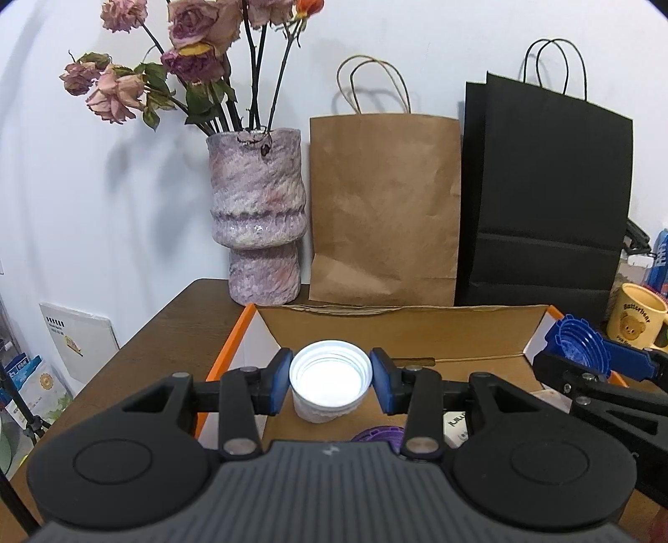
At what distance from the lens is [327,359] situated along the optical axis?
14.3cm

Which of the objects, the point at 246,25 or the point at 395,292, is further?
the point at 395,292

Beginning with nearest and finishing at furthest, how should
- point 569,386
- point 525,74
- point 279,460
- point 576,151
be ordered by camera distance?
point 279,460 → point 569,386 → point 576,151 → point 525,74

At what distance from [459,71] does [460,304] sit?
1.095 ft

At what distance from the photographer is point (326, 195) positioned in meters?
0.411

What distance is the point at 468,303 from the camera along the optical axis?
37.1cm

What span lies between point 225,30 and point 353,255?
0.319 m

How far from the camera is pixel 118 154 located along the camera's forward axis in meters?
0.471

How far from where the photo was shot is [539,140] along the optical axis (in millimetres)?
283

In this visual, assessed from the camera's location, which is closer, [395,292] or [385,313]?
[385,313]

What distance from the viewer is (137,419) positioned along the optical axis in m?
0.060

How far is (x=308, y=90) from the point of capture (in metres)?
0.393

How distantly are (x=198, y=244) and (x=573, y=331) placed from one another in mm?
547

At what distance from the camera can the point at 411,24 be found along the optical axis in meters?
0.327

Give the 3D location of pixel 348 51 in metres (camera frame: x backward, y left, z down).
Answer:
(-0.360, -0.023, -0.327)

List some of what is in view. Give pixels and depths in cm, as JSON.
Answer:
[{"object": "open cardboard box", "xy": [401, 330], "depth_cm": 30.3}, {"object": "desk", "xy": [167, 330], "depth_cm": 36.6}, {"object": "white threaded cap", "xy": [330, 386], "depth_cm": 13.2}]

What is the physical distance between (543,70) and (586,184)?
206 mm

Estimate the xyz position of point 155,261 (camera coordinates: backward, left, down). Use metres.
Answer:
(-0.554, 0.356, -0.035)
